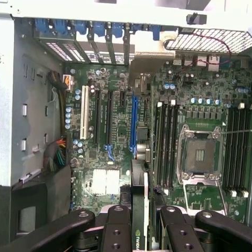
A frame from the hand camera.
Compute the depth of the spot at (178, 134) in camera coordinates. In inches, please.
Around 14 in.

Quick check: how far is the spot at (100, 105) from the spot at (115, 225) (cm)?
Around 27 cm.

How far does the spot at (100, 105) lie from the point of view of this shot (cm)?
Around 34 cm.

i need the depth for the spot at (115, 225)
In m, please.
Around 0.09 m.

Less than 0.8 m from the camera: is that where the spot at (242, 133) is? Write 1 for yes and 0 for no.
1

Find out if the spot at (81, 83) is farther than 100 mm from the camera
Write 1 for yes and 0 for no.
1

